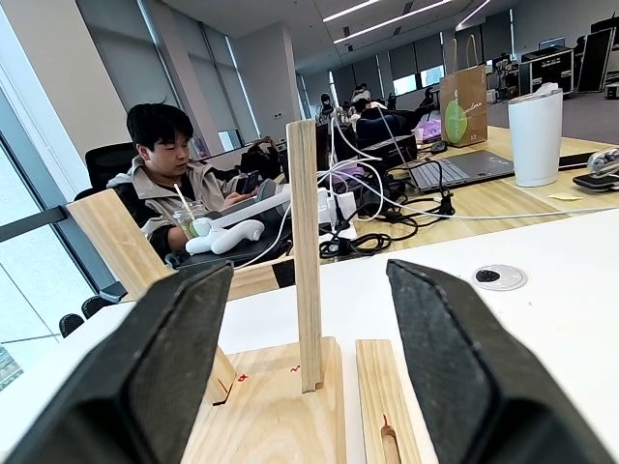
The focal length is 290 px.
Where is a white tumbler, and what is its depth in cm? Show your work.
Position in the image: (536, 113)
Opposite edges: (535, 92), (535, 186)
Span in the image = 186 - 92 = 94 px
Real span ≈ 17.7 cm
Distance from the camera = focal length × real span / span in the image = 290 × 17.7 / 94 = 54.6 cm
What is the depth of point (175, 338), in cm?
6.5
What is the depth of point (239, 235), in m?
0.699
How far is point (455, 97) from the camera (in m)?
1.111
